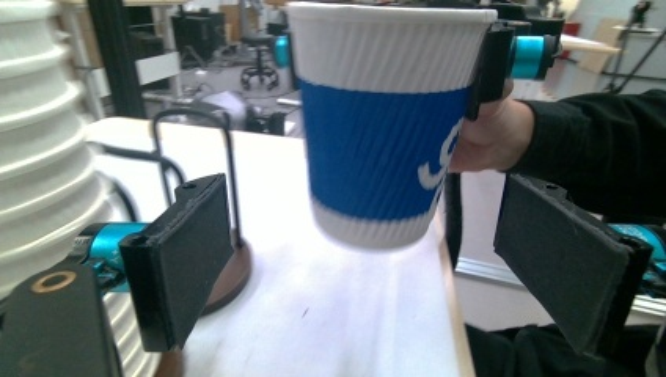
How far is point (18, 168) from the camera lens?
110 millimetres

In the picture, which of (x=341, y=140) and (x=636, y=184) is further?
(x=636, y=184)

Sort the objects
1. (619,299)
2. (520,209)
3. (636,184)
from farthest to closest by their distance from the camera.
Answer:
(636,184) > (520,209) > (619,299)

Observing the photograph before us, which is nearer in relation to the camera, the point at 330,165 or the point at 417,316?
the point at 330,165

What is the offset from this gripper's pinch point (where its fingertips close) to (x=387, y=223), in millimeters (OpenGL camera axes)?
(12, -6, -20)

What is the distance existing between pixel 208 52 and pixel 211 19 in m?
0.317

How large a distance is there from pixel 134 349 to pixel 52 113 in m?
0.128

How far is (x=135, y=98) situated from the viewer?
48.90 inches

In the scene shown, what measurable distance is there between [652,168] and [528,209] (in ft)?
1.058

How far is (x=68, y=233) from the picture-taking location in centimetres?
12.9

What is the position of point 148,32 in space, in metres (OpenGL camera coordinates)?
(-1.367, 1.157, -2.504)

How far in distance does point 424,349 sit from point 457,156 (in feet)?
0.464

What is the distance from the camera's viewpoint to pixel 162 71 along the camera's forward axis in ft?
7.306

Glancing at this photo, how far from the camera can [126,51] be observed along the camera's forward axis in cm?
116.1

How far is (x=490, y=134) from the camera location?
0.236 meters

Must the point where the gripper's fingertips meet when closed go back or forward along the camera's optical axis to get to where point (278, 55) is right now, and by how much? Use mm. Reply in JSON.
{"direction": "forward", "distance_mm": 37}

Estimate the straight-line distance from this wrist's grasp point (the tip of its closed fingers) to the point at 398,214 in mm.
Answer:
24

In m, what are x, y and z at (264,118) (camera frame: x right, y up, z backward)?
(-0.390, 0.398, -1.942)

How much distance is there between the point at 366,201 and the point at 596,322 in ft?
0.252

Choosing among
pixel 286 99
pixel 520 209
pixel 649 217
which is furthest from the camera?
pixel 286 99

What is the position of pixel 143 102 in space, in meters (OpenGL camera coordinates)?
(-0.716, 0.324, -1.282)

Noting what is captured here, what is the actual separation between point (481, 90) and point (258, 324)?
0.218 meters

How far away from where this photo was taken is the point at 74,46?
5.662 feet

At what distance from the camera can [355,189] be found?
5.04 inches

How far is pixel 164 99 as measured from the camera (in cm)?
235.7

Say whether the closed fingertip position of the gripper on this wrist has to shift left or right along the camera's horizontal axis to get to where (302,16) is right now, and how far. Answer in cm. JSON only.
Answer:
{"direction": "left", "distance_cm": 1.9}

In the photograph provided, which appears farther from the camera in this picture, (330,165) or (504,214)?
(330,165)
